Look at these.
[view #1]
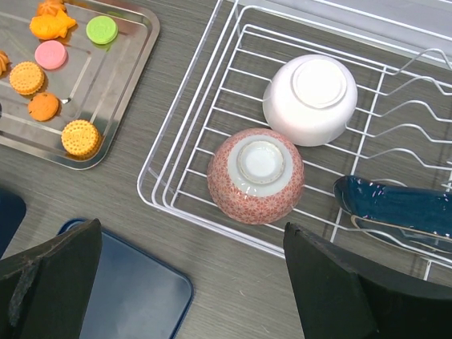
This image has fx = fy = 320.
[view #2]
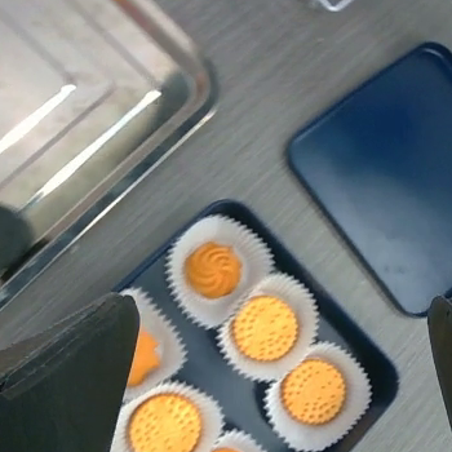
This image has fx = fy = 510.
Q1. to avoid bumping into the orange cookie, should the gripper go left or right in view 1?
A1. right

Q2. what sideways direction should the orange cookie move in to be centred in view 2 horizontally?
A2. left

